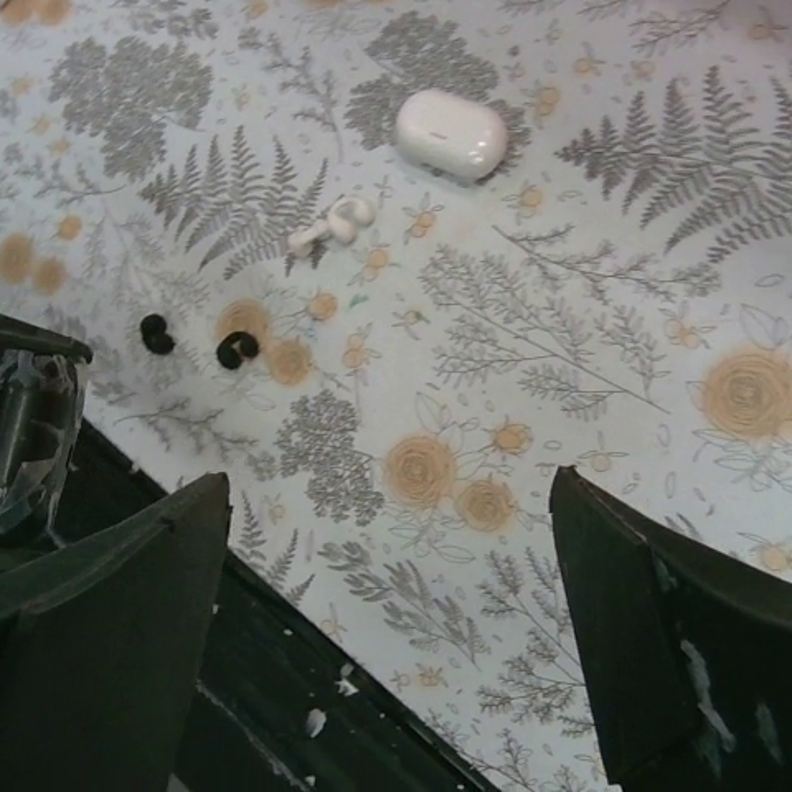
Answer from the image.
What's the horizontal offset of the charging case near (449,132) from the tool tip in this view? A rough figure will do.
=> Right 3 cm.
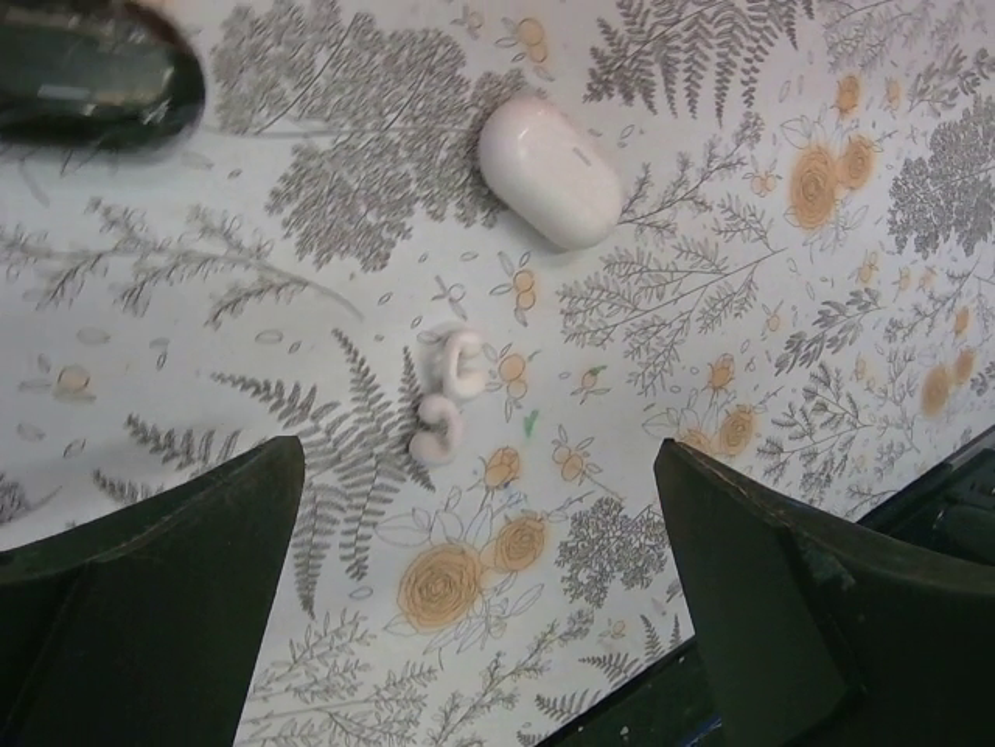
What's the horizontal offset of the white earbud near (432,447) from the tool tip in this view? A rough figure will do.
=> Left 2 cm.
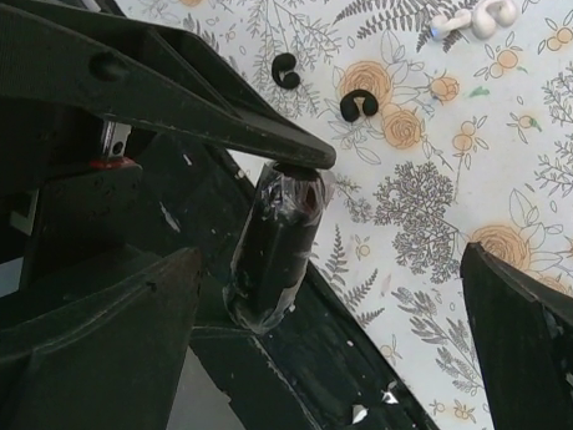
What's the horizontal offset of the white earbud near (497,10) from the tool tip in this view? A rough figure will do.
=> Right 10 cm.
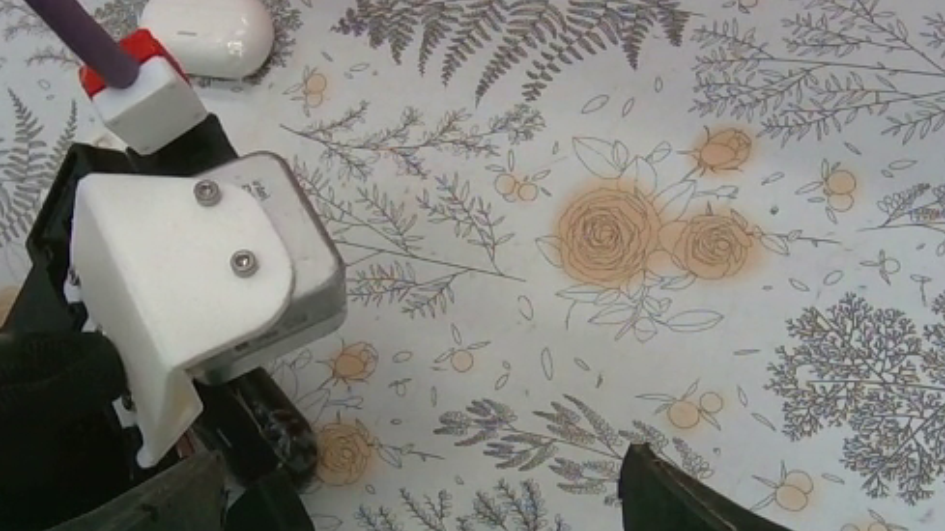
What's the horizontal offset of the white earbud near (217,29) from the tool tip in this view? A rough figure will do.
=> Left 10 cm.
